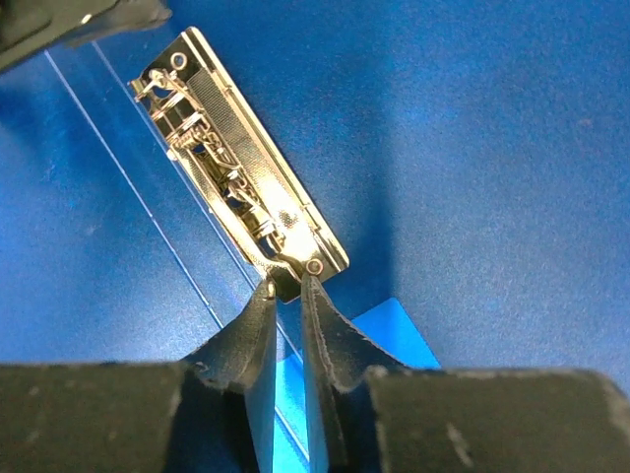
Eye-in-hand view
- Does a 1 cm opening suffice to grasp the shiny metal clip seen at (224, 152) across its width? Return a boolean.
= false
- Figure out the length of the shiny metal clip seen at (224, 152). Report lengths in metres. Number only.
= 0.088
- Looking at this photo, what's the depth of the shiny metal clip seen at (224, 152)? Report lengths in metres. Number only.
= 0.144
